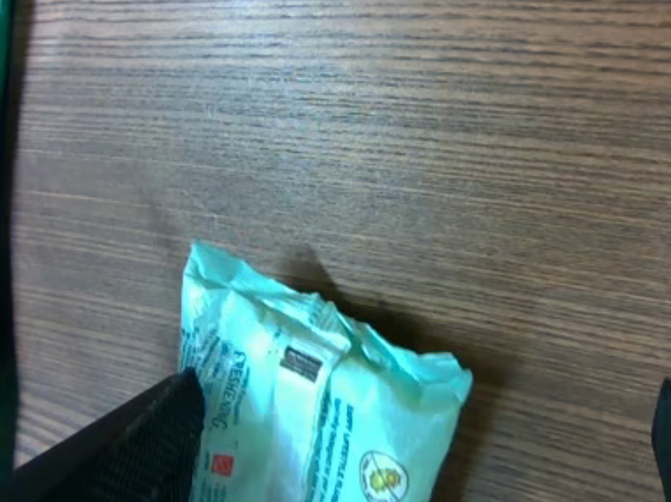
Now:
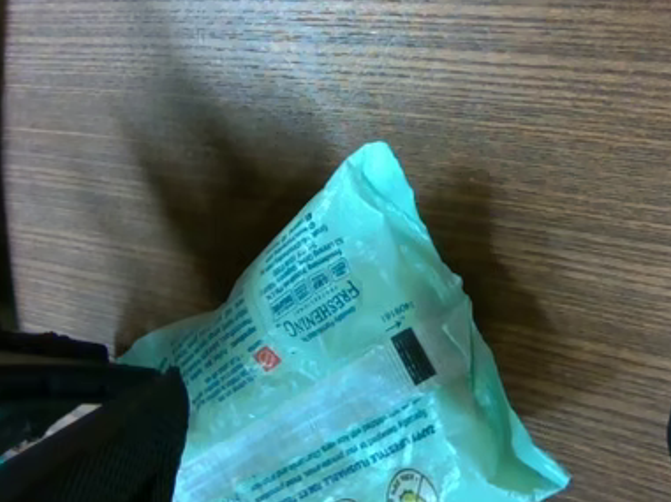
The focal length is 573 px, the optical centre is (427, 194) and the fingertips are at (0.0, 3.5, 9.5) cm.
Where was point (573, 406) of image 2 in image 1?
[559, 467]
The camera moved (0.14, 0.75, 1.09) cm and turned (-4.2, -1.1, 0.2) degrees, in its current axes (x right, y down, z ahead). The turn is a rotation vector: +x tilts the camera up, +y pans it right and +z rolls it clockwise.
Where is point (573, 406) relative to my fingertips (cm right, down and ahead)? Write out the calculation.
Same point in image 1: (559, 467)
Lens distortion: small, but the parallax is too slight for a reliable depth
Estimated depth ~ 13.7 cm
Right of the camera = (x - centre x) * depth / focal length = (573 - 427) * 13.7 / 573 = 3.5 cm
Down from the camera = (y - centre y) * depth / focal length = (406 - 194) * 13.7 / 573 = 5.1 cm
From the fingertips = (right, down, depth) - fingertips = (3.5, 5.1, 13.7) - (0.0, 3.5, 9.5) = (3.5, 1.6, 4.2) cm
Would the fingertips close on that exact spot? no
